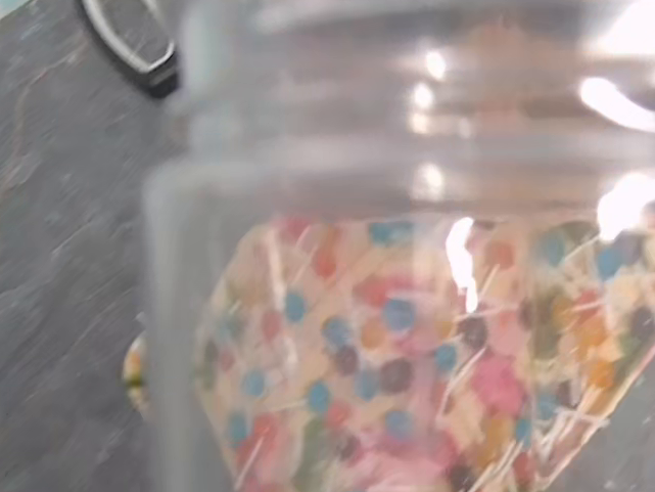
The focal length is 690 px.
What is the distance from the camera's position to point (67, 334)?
438 millimetres

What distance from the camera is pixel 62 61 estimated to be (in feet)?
1.782

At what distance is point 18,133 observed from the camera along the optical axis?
0.523m

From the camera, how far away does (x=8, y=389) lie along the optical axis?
0.433m

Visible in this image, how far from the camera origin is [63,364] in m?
0.430

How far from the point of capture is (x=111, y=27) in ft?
1.723

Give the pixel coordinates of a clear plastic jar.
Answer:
(502, 344)

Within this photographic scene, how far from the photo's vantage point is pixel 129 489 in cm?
38.2

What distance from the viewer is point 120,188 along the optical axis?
0.477m
